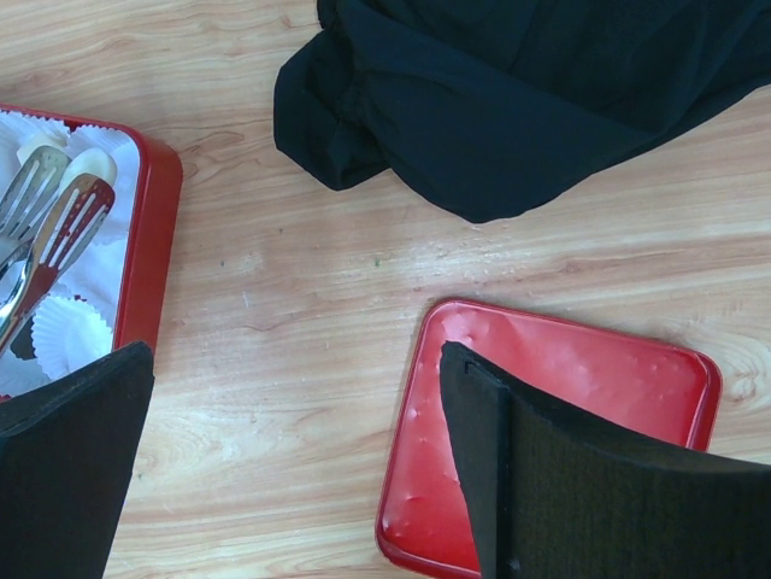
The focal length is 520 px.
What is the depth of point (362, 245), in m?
0.341
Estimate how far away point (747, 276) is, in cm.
31.9
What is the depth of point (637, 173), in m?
0.320
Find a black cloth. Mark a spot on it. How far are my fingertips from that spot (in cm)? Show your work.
Where the fingertips would meet: at (295, 354), depth ~ 14.9 cm
Black cloth: at (499, 97), depth ~ 25.1 cm
Forward = object depth - fingertip depth = 25.1 - 14.9 = 10.2 cm
Right of the fingertips ~ 9.5 cm
Down from the fingertips ~ -11.2 cm
Distance = sqrt(forward**2 + right**2 + down**2) = sqrt(10.2**2 + 9.5**2 + (-11.2)**2) = 17.9 cm
